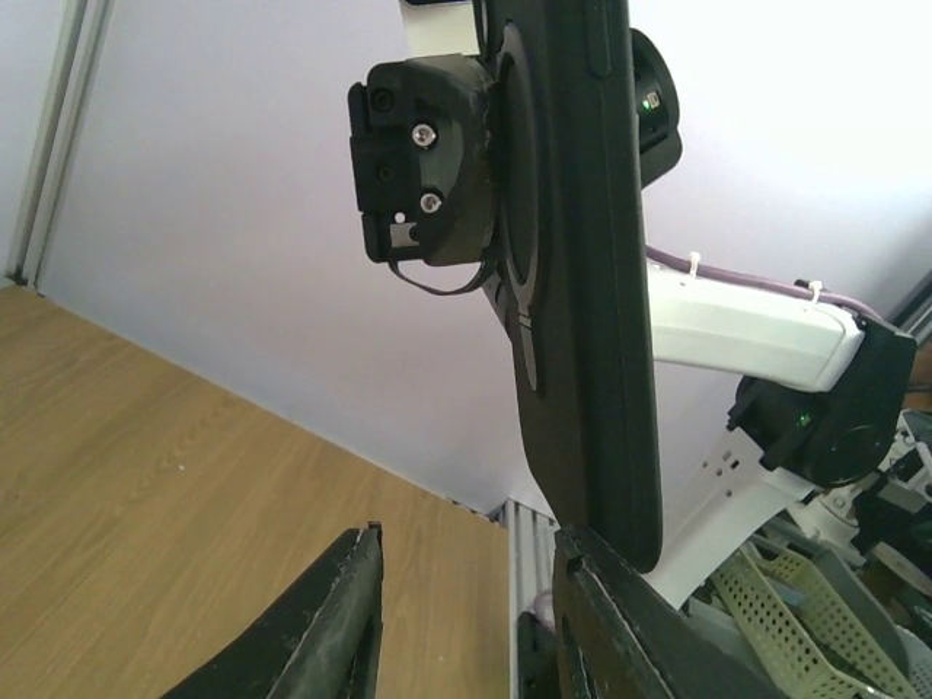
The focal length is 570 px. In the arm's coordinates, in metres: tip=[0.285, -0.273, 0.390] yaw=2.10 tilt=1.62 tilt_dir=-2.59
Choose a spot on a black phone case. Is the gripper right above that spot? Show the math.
Black phone case: at (558, 54)
Where the gripper would land: (468, 560)
Error right in the picture ≈ -0.024 m, ignoring height (the point only appears right of the landing spot because of the viewpoint)
Error up in the picture ≈ 0.013 m
Picture right, in the arm's axes = (cos(yaw), sin(yaw)) = (cos(2.10), sin(2.10)) = (-0.505, 0.863)
Picture up, in the arm's axes = (-sin(yaw), cos(yaw)) = (-0.863, -0.505)
Move = error right · picture right + error up · picture up = -0.024 · (-0.505, 0.863) + 0.013 · (-0.863, -0.505) = (0.001, -0.027) m
Goal = tip + move = (0.285, -0.273) + (0.001, -0.027) = (0.286, -0.300) m
Distance to move = √(0.001² + (-0.027)²) = 0.027 m
Lined up (within 0.02 m)? 0.027 ≥ 0.02, so no
